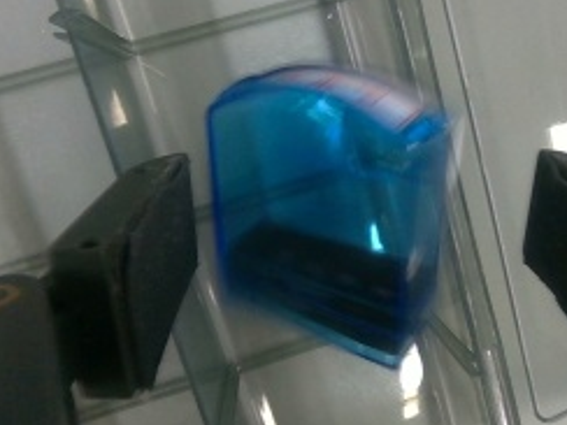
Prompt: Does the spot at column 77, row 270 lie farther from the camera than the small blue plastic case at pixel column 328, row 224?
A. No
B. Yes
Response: A

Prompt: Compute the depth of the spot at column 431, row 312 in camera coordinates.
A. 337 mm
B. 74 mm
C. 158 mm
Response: C

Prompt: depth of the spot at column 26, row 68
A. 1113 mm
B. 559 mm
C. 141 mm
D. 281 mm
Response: C

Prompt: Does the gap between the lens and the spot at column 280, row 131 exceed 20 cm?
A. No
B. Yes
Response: A

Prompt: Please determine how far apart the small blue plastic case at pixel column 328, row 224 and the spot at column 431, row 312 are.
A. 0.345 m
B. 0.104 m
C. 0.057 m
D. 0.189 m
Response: C

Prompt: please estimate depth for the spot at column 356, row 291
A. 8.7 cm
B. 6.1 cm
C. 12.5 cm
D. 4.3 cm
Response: C

